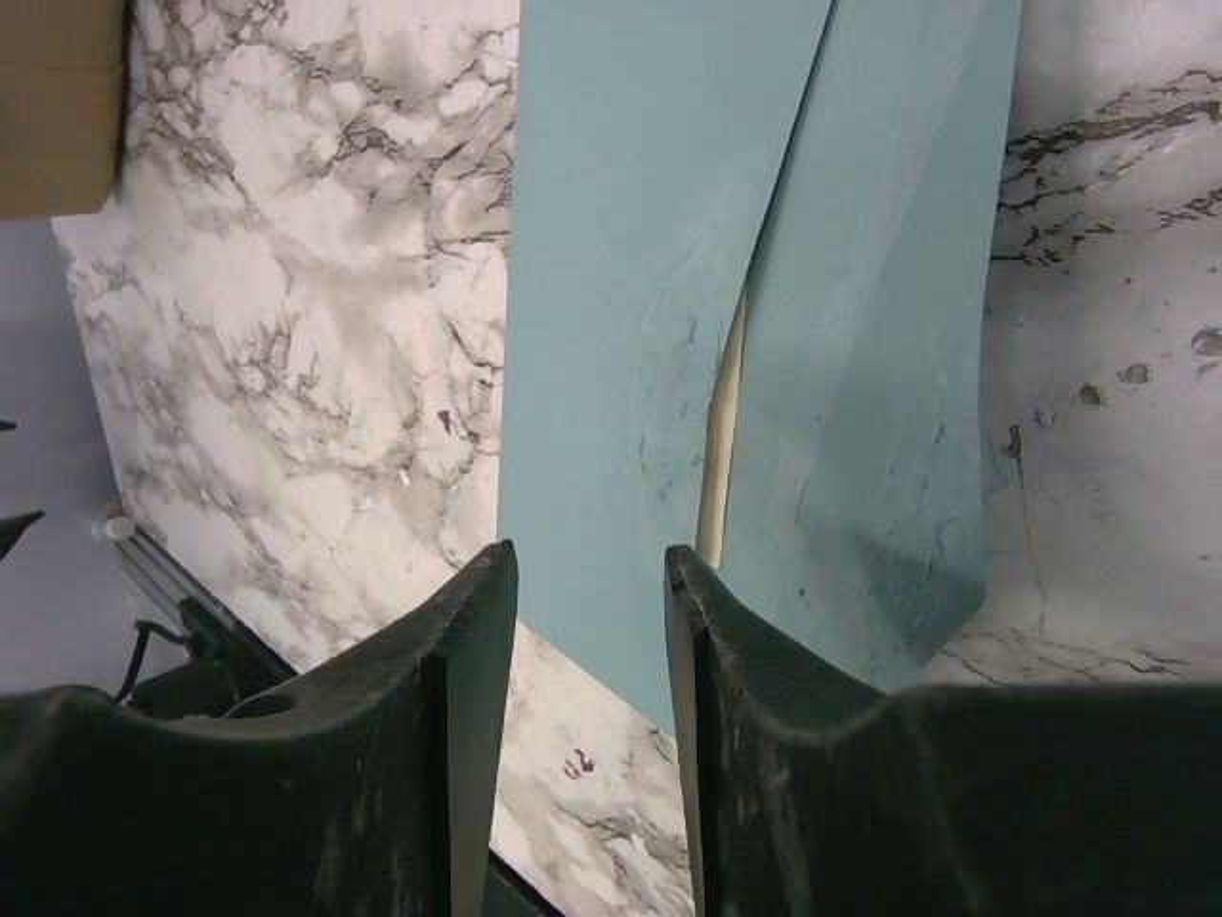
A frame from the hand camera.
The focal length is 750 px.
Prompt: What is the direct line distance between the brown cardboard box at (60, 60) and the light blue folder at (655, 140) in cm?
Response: roughly 35.9 cm

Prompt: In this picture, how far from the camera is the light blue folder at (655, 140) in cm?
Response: roughly 18.1 cm

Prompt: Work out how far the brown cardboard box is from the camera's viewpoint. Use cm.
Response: roughly 36.5 cm

